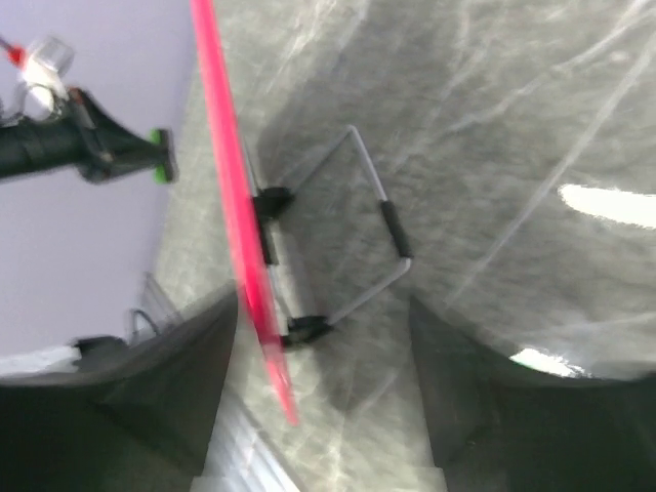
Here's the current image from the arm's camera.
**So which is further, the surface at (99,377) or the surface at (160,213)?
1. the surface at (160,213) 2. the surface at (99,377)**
1

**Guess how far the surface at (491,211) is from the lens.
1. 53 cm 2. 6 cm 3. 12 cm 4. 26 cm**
4

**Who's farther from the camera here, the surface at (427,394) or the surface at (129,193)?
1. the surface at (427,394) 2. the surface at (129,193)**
2

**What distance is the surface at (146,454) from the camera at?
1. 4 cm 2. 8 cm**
2

